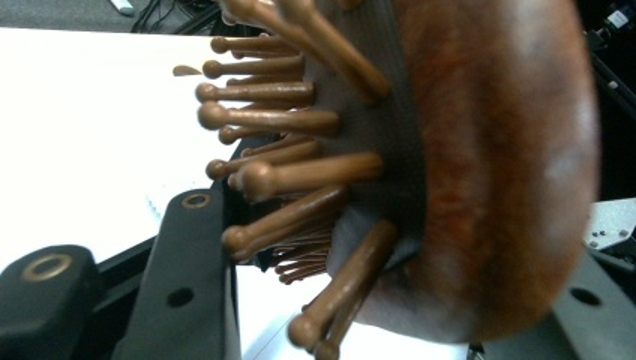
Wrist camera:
Operator: between the point at (254,306) and the point at (338,129) which is further from camera
Robot: point at (254,306)
Operator: Report the point-to-point distance between the point at (45,143) and the point at (201,185). [cm] Digits only.
Robot: 12.7
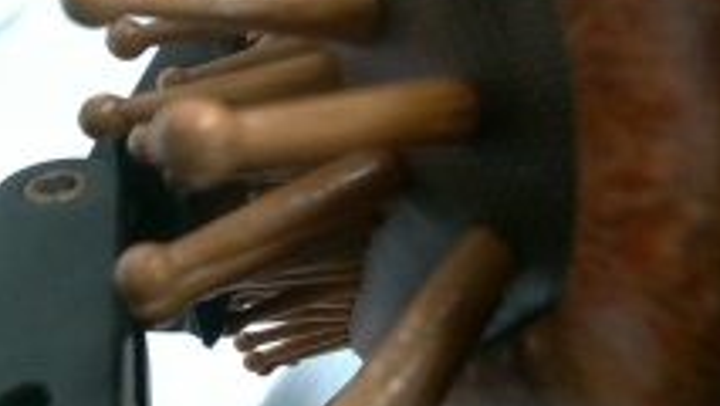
Operator: between the point at (65,208) and the point at (82,69) which is further from camera
Robot: point at (82,69)
Operator: Report the point-to-point distance between the point at (512,49) and the point at (701,96). [cm] Digits only.
Robot: 1.9
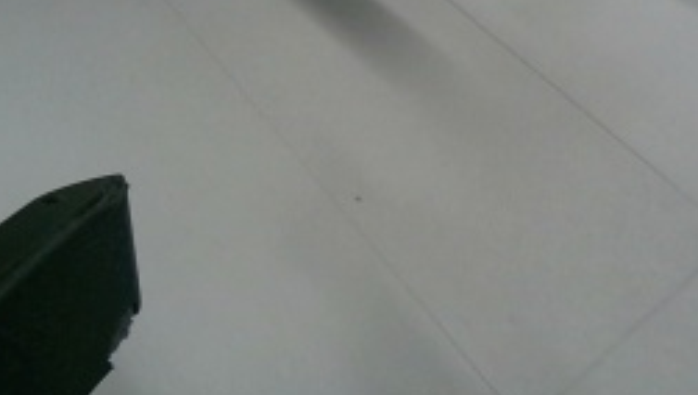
Operator: between the point at (577,340) and the point at (179,201) which is further from camera
Robot: point at (179,201)
Operator: Report the point-to-point distance between the point at (449,237) and the point at (577,340). [cm] Digits only.
Robot: 5.0
